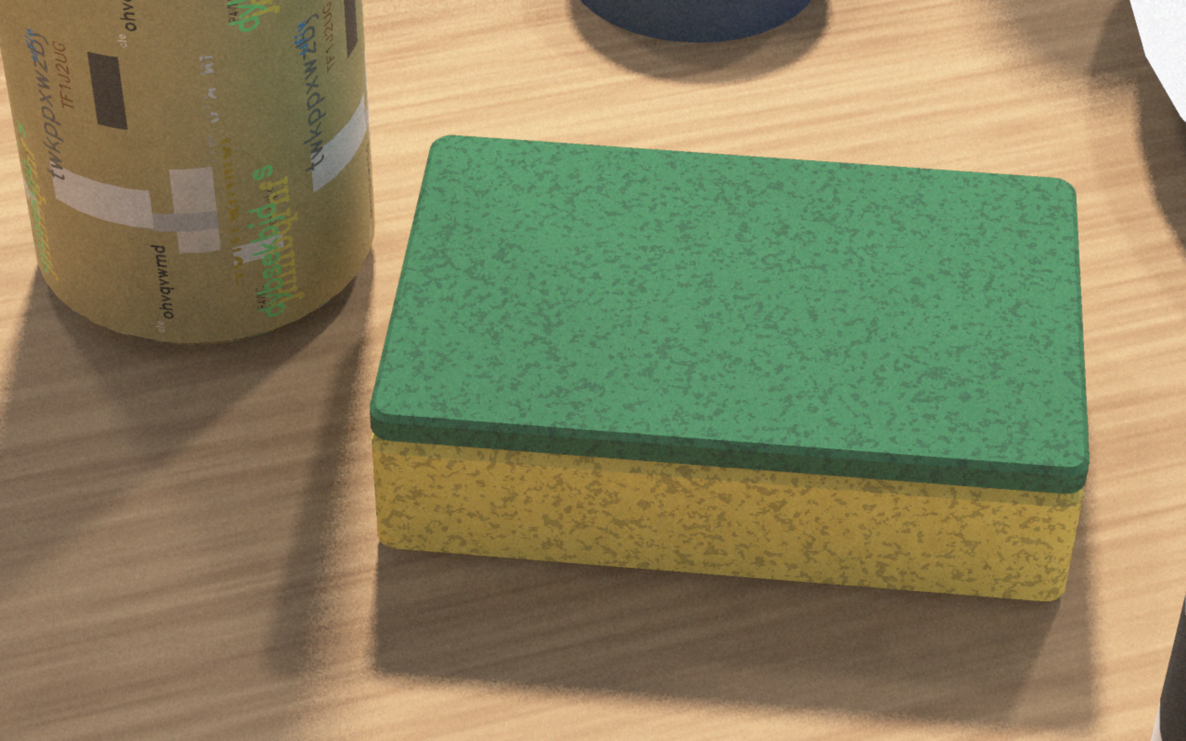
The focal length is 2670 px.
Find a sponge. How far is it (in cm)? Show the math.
Position in the image: (737, 368)
Edges: (385, 335), (1086, 392)
Apparent size = √((1086 - 385)² + (392 - 335)²) = 703 px
True size ≈ 11.4 cm
Distance = focal length × true size / apparent size = 2670 × 11.4 / 703 = 43.3 cm
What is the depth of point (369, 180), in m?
0.486
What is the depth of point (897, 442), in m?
0.421
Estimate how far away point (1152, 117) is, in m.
0.536
